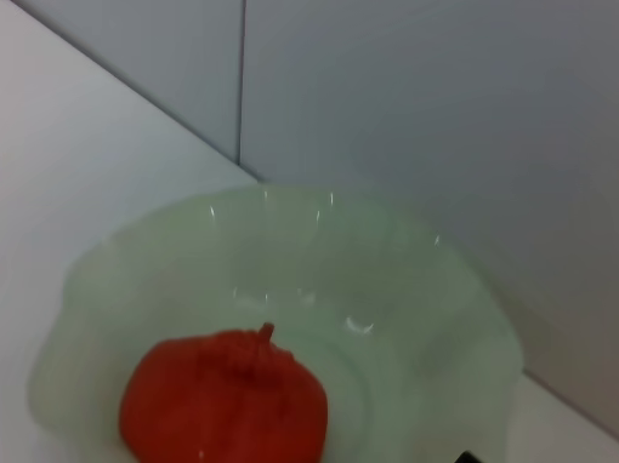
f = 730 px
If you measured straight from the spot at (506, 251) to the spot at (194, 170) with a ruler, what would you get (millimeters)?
approx. 232 mm
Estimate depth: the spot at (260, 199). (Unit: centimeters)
approx. 40 cm
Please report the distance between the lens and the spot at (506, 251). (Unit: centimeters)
approx. 37 cm
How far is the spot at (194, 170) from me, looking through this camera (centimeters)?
approx. 51 cm
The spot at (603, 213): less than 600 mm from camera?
yep
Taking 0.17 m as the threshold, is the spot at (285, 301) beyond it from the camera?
yep
